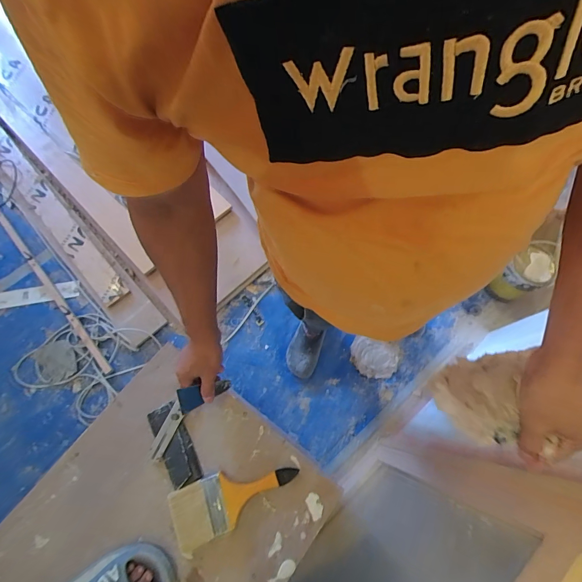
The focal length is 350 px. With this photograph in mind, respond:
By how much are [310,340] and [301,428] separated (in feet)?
1.061

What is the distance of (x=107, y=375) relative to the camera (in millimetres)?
1316

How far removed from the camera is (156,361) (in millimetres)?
724

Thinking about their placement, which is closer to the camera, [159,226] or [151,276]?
[159,226]

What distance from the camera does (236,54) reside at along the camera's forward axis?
0.162 meters

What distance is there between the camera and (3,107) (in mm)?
1730

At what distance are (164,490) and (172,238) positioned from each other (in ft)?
1.632

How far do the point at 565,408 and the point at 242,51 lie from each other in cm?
43.1

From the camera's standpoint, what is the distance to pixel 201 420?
67.9cm

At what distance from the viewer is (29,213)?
160.3 cm

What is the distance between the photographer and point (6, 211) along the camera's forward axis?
5.400 feet

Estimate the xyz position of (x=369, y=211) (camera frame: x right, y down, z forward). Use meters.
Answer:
(0.056, -0.057, 0.247)

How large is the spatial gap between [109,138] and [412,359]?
1291 millimetres

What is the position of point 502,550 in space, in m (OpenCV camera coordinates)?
(0.288, 0.353, 0.471)

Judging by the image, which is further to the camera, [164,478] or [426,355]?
[426,355]

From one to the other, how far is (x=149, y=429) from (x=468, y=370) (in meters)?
0.569

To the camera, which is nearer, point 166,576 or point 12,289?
point 166,576

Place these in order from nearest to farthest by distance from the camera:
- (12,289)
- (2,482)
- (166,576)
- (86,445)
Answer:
(166,576)
(86,445)
(2,482)
(12,289)

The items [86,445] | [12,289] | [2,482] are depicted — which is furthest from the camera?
[12,289]

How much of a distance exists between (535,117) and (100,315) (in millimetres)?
1567

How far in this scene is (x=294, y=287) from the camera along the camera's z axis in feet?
1.597

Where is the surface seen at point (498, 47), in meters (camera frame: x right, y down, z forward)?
(0.082, -0.097, 0.138)

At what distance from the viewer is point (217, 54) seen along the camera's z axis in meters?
0.162
